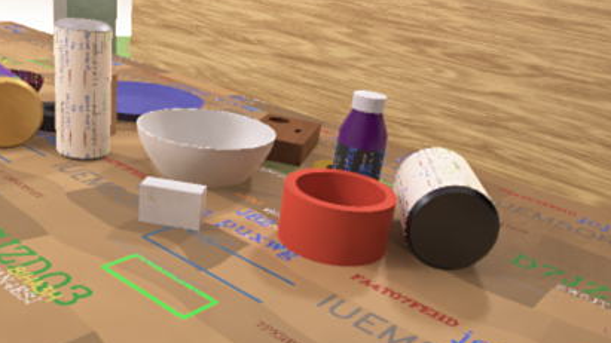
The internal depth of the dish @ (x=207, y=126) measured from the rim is 1.7 in.
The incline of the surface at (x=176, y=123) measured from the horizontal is 69°.
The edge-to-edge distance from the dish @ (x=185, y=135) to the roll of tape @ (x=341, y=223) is 2.6 in.
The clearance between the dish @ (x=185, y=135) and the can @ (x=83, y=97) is 1.2 in.
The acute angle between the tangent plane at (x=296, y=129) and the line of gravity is 90°.
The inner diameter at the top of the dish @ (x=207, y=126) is 5.4 in.
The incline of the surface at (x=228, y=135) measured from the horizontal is 63°.
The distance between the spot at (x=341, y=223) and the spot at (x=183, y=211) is 5.1 in.
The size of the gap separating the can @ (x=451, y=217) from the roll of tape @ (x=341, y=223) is 0.3 in.
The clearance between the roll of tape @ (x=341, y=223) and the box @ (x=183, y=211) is 2.5 in.
